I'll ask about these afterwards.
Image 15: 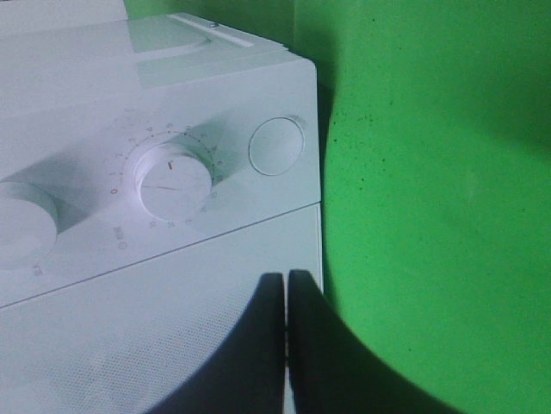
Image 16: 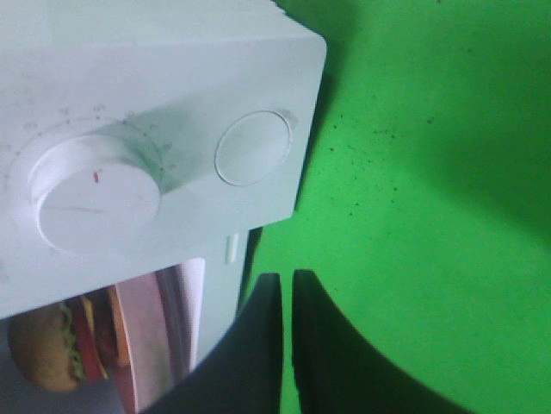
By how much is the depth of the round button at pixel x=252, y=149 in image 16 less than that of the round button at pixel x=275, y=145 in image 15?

7.6 centimetres

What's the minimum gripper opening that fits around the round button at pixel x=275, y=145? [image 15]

~3.5 centimetres

